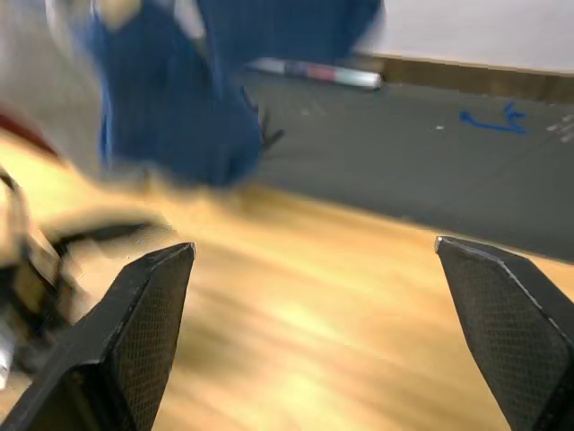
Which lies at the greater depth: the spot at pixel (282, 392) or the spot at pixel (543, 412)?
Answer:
spot at pixel (282, 392)
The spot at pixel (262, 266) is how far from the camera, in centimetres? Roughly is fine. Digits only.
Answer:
31
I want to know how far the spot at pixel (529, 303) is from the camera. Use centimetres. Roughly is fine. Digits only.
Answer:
7
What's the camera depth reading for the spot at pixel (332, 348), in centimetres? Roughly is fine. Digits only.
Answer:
27
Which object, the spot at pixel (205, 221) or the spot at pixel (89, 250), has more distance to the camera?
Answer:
spot at pixel (205, 221)
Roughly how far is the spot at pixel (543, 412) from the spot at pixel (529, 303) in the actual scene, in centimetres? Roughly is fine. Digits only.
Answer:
2
